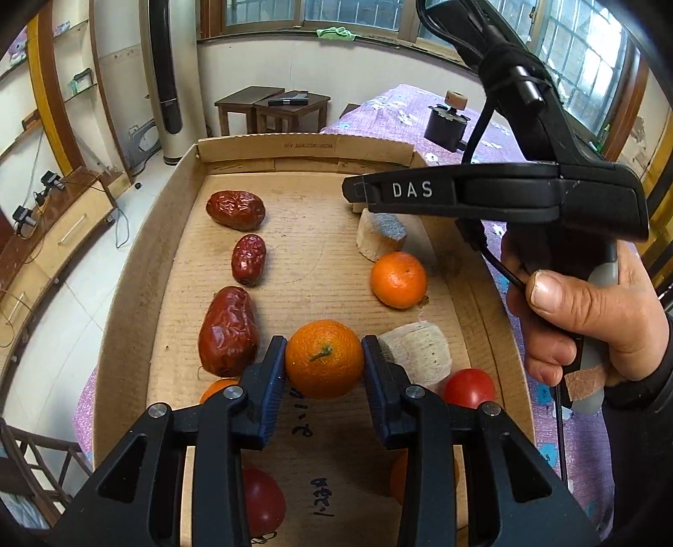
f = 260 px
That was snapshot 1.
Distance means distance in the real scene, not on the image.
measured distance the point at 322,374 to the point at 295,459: 2.0 inches
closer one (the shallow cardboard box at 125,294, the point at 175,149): The shallow cardboard box at 125,294
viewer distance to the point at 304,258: 6.6 inches
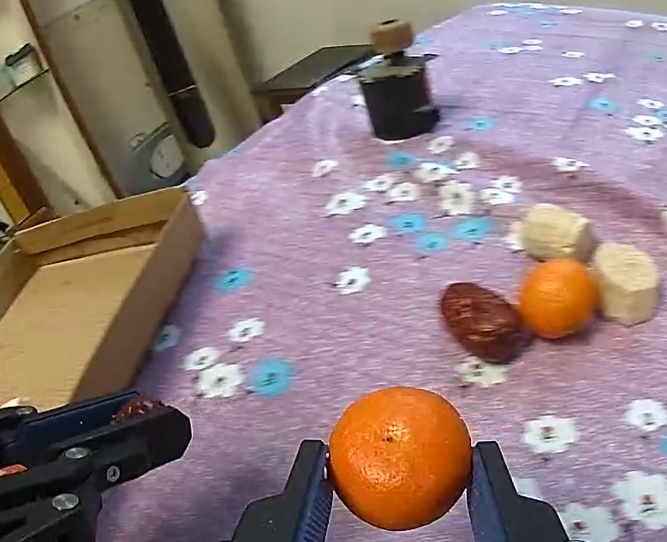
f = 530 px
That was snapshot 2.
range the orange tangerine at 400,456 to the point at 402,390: 0.7 inches
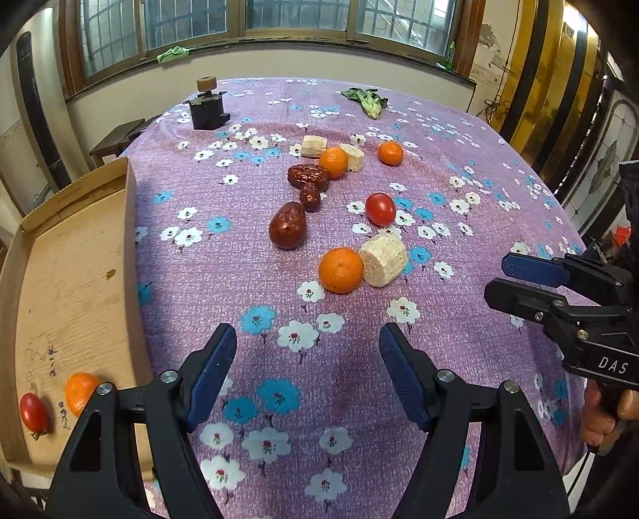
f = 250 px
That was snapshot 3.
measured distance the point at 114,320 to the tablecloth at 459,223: 13.8 inches
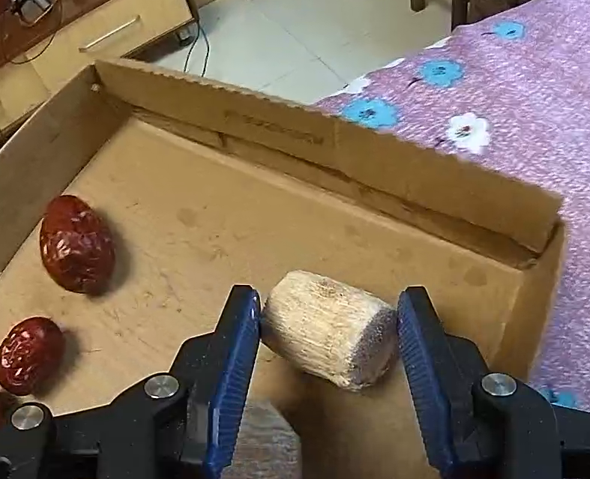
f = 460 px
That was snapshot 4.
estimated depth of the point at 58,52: 51.2 inches
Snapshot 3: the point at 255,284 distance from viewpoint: 7.2 inches
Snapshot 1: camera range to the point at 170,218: 6.3 inches
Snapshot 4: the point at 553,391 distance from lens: 5.0 inches
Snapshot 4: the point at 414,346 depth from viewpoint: 4.0 inches
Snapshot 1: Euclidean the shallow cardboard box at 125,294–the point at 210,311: 2.1 inches
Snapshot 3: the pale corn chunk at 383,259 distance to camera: 6.6 inches
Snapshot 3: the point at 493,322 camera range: 6.7 inches
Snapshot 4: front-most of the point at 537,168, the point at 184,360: The point at 184,360
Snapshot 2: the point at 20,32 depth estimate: 64.0 inches
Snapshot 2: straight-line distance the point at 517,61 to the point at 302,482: 19.9 inches
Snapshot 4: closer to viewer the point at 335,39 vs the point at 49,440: The point at 49,440
